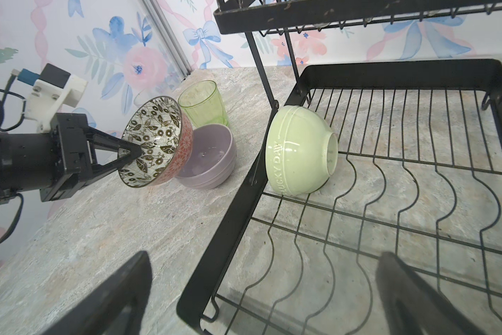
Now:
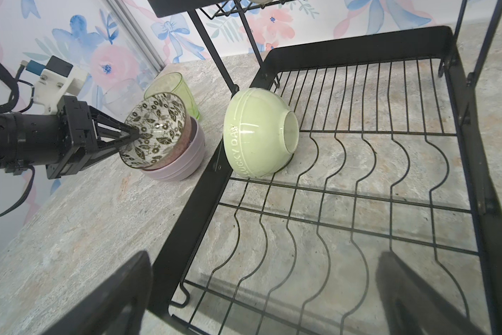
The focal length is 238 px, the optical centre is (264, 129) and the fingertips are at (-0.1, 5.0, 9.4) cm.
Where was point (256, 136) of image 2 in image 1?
[297, 154]
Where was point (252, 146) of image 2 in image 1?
[293, 164]
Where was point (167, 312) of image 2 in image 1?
[199, 326]
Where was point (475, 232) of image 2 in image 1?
out of view
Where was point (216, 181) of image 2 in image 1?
[250, 195]
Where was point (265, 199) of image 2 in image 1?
[300, 218]
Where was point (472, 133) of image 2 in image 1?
out of view
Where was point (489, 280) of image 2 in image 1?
out of view
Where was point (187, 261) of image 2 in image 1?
[220, 274]
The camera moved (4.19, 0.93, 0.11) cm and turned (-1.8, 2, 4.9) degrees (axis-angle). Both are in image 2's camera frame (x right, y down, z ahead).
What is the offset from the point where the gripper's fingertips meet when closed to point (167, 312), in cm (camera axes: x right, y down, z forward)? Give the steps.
Match in image 1: (199, 326)
Lens distortion: small
Without the rotation = (199, 326) rotated by (1.8, -2, -4.9) degrees = (208, 320)
Parallax in x = 208 − 167 = 41 px
Pixels from centre = 208 − 264 = -56 px
Depth = (focal length × move right − pixels from centre × move ahead) ÷ parallax = (238 × 4.19 − (-56) × 0.11) ÷ 41 = (997.22 − (-6.16)) ÷ 41 = 1003.38 ÷ 41 = 24.5 cm
Right of the camera ≈ -9.9 cm
Down from the camera ≈ 17.7 cm
From the fingertips = (right, down, depth) − fingertips = (-9.9, 17.7, 24.5) − (-0.1, 5.0, 9.4) = (-9.8, 12.7, 15.1) cm
Would closing now pinch that exact spot? no
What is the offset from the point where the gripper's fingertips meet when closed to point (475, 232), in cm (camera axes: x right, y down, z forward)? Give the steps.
Match in image 1: out of view, so can't triangulate
Depth by eye ≈ 21.1 cm
Right of the camera ≈ 18.9 cm
Down from the camera ≈ 8.6 cm
From the fingertips = (right, down, depth) − fingertips = (18.9, 8.6, 21.1) − (-0.1, 5.0, 9.4) = (19.0, 3.6, 11.7) cm
Would closing now pinch that exact spot? no
